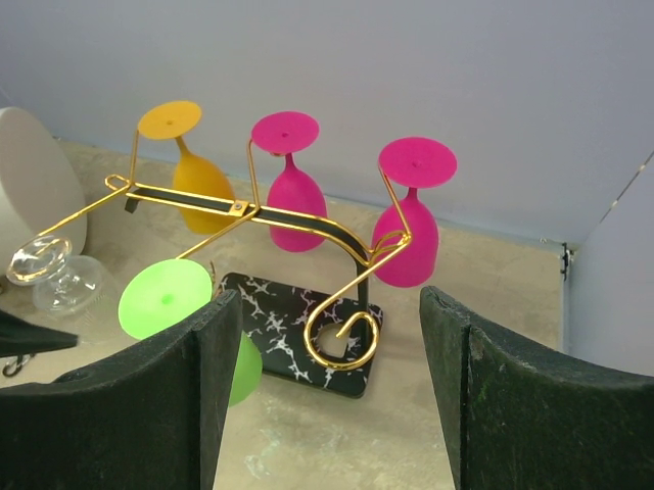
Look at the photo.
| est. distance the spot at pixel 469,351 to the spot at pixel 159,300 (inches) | 11.2 |
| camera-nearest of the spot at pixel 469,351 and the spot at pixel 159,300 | spot at pixel 469,351 |
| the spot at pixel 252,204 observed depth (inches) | 15.3 |
